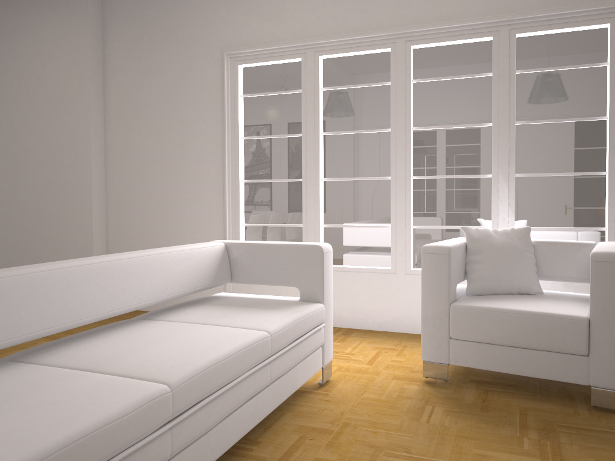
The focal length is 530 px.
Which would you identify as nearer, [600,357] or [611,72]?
[600,357]

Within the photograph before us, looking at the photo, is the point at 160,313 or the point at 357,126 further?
the point at 357,126

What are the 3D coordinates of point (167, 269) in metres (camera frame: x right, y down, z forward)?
(-0.72, 0.26, 2.75)

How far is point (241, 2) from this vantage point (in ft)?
16.1

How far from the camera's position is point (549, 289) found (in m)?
4.04

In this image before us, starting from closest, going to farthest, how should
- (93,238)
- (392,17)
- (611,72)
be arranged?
1. (611,72)
2. (392,17)
3. (93,238)

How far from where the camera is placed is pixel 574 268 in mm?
3341

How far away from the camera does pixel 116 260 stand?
2.44 metres

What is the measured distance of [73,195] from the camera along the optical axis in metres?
5.48

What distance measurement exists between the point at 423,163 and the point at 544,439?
96.2 inches

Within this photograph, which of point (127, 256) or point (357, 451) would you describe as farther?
point (127, 256)

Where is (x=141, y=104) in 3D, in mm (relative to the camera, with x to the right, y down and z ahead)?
(-1669, -1158, 5350)

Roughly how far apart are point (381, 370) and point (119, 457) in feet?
7.37

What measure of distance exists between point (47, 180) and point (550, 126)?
485 centimetres

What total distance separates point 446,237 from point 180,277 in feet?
7.75

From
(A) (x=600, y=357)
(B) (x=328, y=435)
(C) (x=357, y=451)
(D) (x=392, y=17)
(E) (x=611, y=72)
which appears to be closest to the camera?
(C) (x=357, y=451)

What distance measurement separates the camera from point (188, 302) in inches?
122

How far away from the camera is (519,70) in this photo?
4.10 m

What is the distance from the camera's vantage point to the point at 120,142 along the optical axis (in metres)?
5.46

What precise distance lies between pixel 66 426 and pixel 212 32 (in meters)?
4.31

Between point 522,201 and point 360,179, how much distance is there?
1.32 metres

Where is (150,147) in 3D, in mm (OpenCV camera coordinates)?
(-1572, -721, 5329)

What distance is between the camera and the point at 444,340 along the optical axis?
10.4 feet
